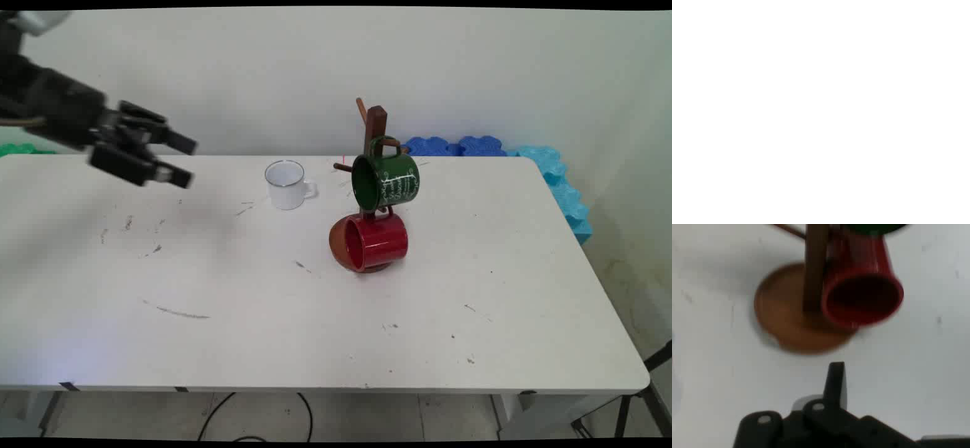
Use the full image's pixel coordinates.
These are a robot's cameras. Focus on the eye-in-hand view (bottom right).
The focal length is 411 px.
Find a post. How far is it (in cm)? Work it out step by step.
Position in the image: (817, 234)
Edges: (805, 236), (827, 237)
Size in the image = sqrt((827 - 805)^2 + (237 - 236)^2) = 22 px
Physical size ≈ 2.3 cm
Depth = focal length * physical size / size in the image = 411 * 2.3 / 22 = 43.0 cm
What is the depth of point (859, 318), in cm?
50.7
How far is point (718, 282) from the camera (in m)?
0.56
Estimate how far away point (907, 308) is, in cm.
59.3
